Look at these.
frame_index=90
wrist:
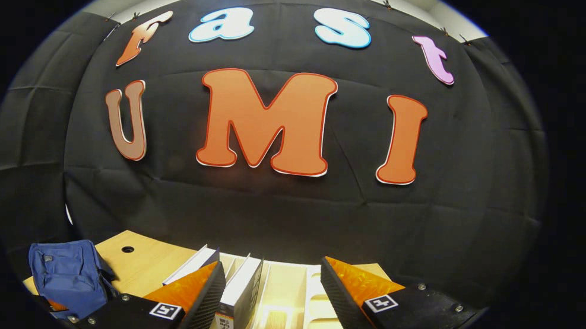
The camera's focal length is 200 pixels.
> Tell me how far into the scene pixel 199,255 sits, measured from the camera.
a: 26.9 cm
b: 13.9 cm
a
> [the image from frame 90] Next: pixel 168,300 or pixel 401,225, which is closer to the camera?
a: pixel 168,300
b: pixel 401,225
a
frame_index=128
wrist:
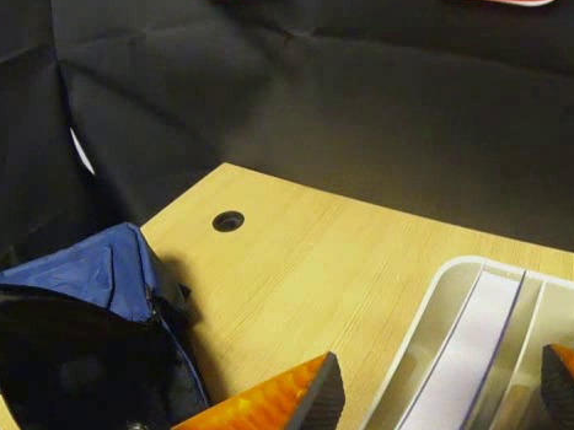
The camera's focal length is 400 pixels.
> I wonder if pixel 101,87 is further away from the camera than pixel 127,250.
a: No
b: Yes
b
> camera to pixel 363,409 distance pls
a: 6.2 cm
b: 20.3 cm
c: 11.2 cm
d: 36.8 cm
d
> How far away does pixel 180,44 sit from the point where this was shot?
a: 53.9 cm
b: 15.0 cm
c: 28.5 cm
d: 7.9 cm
a
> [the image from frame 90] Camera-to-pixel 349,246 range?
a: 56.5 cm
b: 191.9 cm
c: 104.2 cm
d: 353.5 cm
a
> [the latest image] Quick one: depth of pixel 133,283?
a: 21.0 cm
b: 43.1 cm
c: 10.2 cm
b
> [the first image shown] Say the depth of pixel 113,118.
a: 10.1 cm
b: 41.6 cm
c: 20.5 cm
b
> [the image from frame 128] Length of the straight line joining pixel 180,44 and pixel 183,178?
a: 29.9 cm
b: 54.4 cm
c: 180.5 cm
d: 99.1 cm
a
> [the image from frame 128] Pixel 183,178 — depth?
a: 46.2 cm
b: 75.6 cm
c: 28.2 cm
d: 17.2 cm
b
